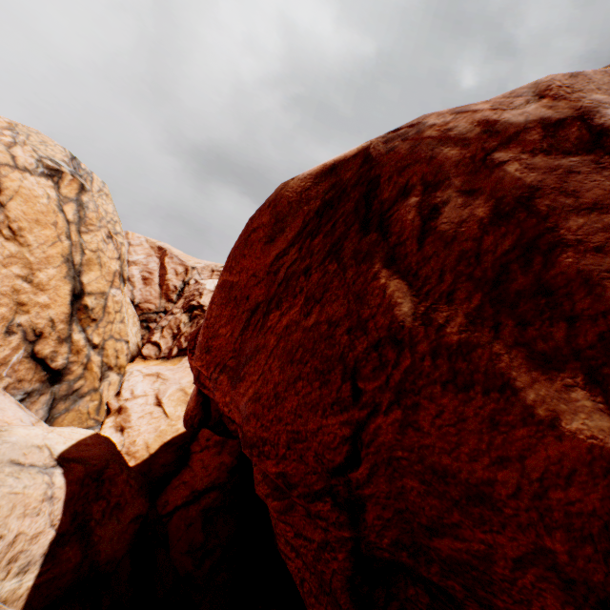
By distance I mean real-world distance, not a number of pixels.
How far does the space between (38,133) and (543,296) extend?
30.7 m

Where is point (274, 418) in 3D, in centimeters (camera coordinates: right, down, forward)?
(-54, 199, 532)

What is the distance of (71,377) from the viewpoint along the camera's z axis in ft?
65.6

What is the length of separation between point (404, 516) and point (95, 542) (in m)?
7.72

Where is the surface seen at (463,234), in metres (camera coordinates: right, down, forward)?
(2.17, -0.96, 4.18)

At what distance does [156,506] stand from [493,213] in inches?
961

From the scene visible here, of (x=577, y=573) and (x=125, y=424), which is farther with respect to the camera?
(x=125, y=424)

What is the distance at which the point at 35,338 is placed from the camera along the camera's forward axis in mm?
17531

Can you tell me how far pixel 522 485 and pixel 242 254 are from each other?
5716 mm

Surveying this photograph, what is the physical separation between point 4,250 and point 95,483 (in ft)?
49.4

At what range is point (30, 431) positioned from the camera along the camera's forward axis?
6906 millimetres

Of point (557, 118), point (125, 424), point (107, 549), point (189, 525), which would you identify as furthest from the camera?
point (125, 424)

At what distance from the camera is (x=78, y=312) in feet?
66.4

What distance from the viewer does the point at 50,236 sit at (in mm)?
18203

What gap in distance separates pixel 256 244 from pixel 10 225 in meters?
17.7

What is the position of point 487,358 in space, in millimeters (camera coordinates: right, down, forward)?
(2073, 612, 3465)

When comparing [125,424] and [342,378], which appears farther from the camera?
[125,424]

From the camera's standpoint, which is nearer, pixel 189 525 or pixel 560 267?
pixel 560 267

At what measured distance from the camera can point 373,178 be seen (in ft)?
17.9

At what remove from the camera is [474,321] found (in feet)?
12.2

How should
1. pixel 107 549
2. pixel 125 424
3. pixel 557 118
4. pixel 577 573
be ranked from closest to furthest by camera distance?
pixel 577 573 → pixel 557 118 → pixel 107 549 → pixel 125 424

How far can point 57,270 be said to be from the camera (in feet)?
61.4

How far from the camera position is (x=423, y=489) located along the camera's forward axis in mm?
3984
